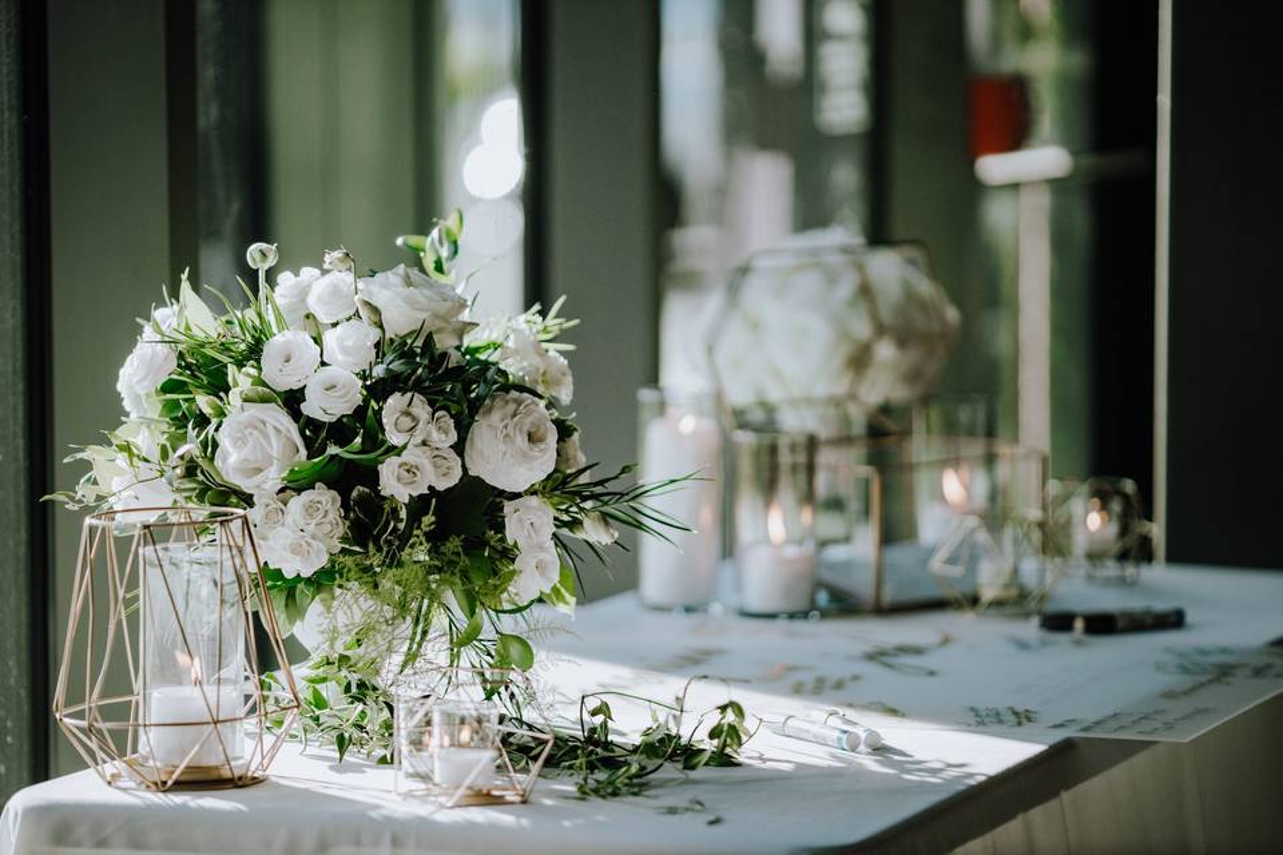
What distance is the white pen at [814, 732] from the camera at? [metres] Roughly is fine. 1.8
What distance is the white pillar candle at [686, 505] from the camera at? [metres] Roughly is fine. 2.5
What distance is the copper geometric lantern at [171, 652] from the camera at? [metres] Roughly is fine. 1.6
